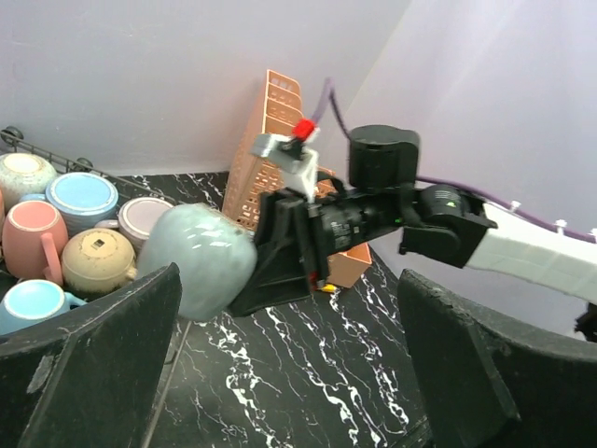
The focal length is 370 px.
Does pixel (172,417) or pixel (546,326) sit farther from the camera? Pixel (546,326).
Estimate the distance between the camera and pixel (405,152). 34.1 centimetres.
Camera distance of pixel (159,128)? 78.3 centimetres.
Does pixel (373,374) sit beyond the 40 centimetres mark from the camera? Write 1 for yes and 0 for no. 1
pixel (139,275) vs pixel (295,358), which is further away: Pixel (295,358).
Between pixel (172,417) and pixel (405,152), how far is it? 45.0 centimetres.
